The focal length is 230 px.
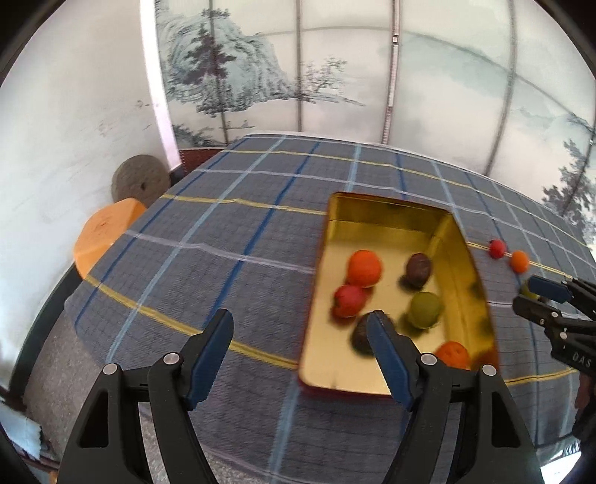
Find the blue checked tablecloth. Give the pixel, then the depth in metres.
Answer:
(231, 238), 0.302 metres

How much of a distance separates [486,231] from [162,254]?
539 millimetres

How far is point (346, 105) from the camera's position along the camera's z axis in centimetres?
85.3

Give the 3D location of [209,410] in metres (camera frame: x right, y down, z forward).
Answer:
(-0.077, 0.138, 0.153)

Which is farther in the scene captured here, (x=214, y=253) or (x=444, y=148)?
(x=444, y=148)

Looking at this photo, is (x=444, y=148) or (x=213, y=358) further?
(x=444, y=148)

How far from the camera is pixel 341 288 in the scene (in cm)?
21.1

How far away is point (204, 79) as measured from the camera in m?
0.998

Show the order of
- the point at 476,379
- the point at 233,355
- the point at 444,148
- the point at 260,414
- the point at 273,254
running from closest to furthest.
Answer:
the point at 476,379, the point at 260,414, the point at 233,355, the point at 273,254, the point at 444,148

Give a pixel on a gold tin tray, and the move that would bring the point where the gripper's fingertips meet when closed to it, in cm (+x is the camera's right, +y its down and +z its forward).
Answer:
(380, 212), offset (11.2, -8.8, 16.6)

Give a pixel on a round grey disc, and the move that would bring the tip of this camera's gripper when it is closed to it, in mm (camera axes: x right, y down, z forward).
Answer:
(139, 181), offset (-1061, -506, 1075)

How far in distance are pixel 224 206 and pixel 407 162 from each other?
43.2cm

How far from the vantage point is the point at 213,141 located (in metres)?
1.325

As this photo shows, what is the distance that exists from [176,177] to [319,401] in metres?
1.856

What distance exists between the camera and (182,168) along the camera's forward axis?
157.2 cm

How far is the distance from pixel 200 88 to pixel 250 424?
1570 millimetres

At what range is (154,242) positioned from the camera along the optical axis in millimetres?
302

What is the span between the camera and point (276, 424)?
148 mm

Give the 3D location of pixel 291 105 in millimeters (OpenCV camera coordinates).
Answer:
(-40, -769, 1031)

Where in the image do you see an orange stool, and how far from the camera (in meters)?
(102,233), 0.573 meters

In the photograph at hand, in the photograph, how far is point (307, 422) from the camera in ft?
0.490
